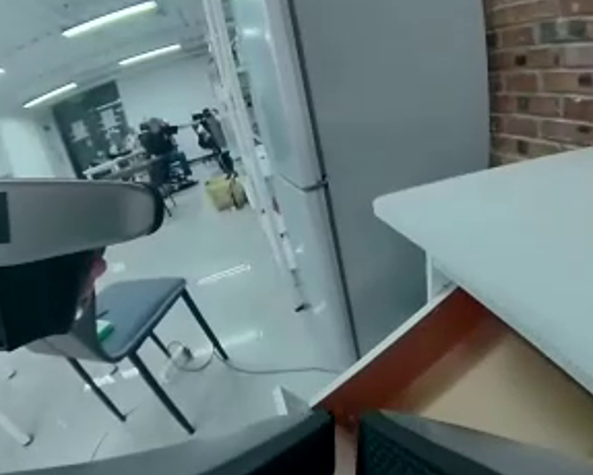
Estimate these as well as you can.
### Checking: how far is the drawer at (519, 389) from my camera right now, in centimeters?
The drawer at (519, 389) sits about 29.4 centimeters away.

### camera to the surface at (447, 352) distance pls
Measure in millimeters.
It's 391 millimeters away.

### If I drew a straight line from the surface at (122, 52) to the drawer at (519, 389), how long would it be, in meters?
Roughly 5.349 meters in a straight line.

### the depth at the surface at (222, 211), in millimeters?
3143 millimeters or so.

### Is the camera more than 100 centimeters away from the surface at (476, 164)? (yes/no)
no

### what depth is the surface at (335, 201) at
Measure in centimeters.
68.5 centimeters.

